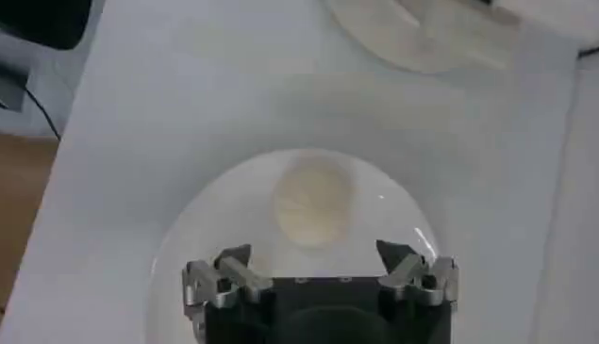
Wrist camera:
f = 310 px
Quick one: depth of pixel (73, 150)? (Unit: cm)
29.2 centimeters
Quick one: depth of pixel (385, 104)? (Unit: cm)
36.8 centimeters
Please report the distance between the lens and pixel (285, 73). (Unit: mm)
343 millimeters
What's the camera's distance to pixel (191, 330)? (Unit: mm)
305 millimeters
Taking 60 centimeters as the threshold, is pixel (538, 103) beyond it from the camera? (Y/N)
N
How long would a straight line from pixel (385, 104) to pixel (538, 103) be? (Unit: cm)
22.6 centimeters
